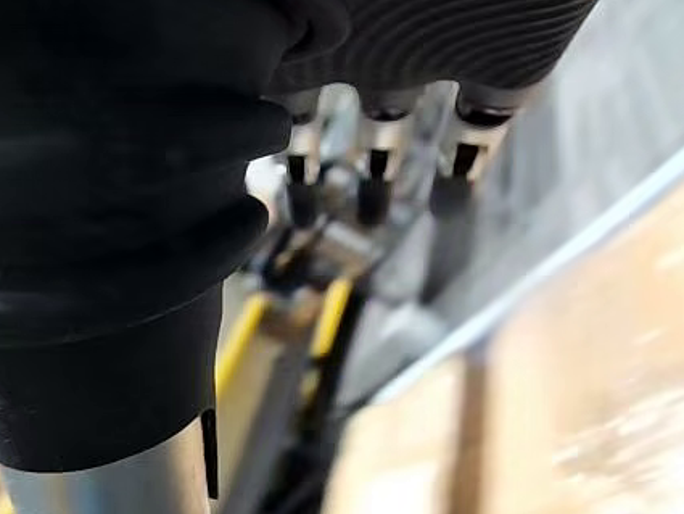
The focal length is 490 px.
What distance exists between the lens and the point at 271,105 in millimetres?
68

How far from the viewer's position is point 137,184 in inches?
2.11

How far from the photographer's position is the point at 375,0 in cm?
7.9

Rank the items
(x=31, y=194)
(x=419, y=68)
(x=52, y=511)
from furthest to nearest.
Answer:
(x=419, y=68), (x=52, y=511), (x=31, y=194)

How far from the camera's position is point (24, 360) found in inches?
2.35

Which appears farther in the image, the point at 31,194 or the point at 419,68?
the point at 419,68

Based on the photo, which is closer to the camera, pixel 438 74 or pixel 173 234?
pixel 173 234

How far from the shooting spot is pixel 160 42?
0.158 feet

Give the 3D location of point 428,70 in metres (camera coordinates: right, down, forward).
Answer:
(0.017, -0.036, 0.097)

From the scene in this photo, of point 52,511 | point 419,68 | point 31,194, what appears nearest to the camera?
point 31,194

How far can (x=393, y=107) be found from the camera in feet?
0.41

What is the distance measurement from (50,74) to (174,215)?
0.070 feet

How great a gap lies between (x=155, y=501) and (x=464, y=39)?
96 millimetres

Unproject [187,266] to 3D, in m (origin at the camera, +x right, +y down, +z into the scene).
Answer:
(-0.020, 0.001, 0.062)

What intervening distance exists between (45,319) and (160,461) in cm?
3.4

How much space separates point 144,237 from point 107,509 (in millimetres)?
46

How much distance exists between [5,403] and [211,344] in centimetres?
3.0

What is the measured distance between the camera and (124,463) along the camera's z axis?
71mm

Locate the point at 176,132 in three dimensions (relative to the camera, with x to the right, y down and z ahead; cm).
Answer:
(-1.9, -1.4, 5.4)

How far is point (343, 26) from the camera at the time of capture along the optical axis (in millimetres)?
69

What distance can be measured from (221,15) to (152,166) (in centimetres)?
1.8

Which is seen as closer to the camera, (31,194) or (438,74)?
(31,194)

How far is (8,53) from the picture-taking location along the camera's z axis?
0.137 feet
